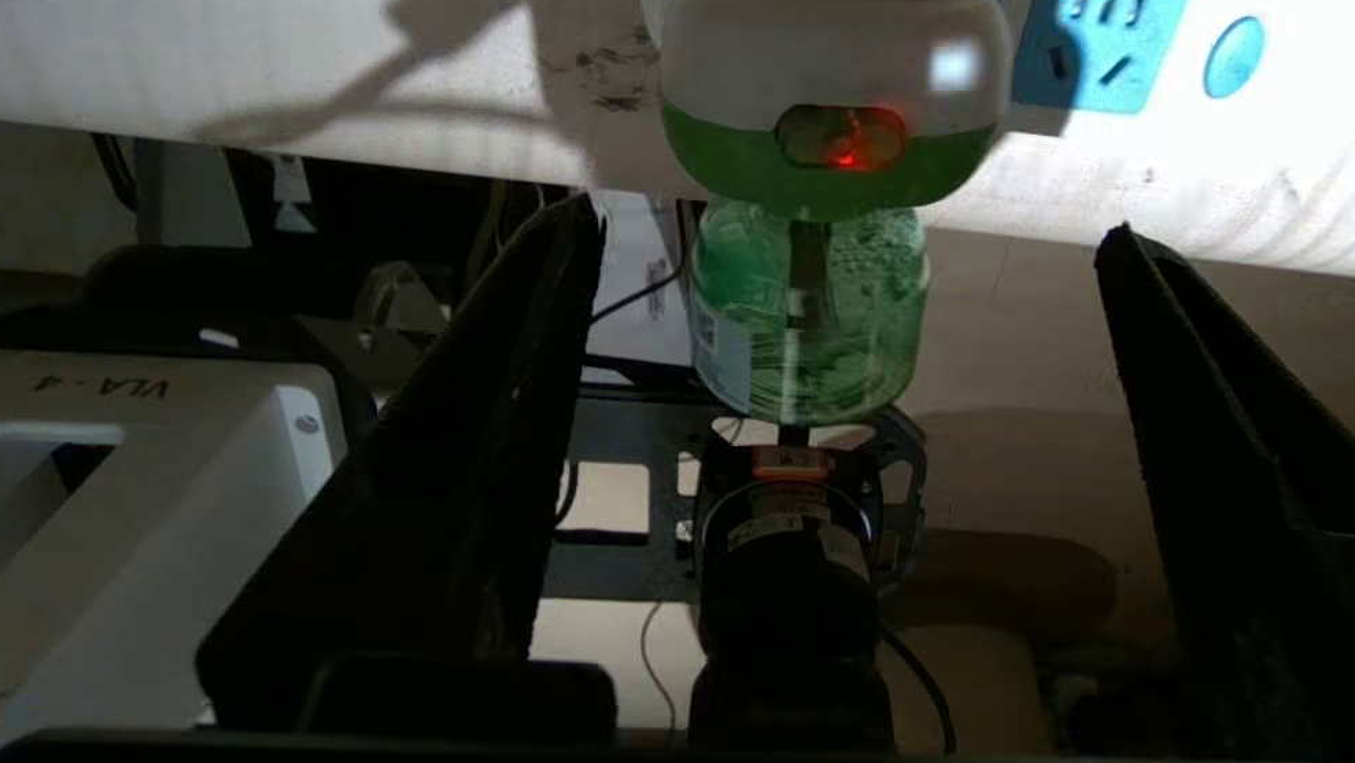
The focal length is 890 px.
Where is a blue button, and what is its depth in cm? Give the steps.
Location: (1233, 59)
Opposite edges: (1213, 98), (1254, 17)
Span in the image = √((1254 - 1213)² + (98 - 17)²) = 91 px
Real span ≈ 2.0 cm
Distance from the camera = focal length × real span / span in the image = 890 × 2.0 / 91 = 19.6 cm
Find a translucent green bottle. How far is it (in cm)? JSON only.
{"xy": [807, 309], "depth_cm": 15.8}
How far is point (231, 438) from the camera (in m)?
0.409
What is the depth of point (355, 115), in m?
0.255
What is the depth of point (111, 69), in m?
0.244
